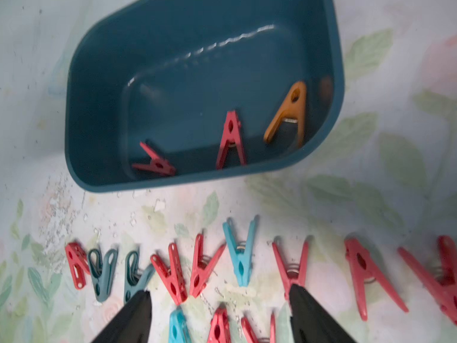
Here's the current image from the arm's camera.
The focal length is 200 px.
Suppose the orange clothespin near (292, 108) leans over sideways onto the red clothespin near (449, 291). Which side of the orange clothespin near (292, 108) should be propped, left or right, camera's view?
right
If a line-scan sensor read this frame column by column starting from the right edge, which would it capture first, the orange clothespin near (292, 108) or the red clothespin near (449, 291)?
the red clothespin
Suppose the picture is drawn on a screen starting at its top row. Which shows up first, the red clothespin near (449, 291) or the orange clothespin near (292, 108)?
the orange clothespin
